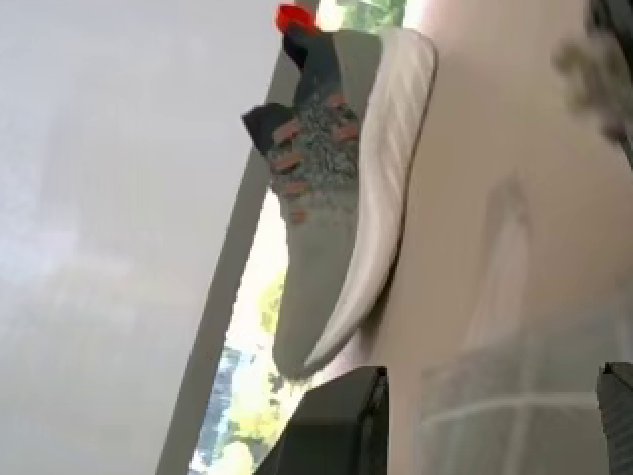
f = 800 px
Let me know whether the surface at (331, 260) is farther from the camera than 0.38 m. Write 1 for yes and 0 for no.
1

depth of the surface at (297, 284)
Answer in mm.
525 mm

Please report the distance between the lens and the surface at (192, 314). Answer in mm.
850 mm

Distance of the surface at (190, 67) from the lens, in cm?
89.4 cm

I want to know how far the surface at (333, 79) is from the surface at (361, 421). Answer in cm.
47.6 cm

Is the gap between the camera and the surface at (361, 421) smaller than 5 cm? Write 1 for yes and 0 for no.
0

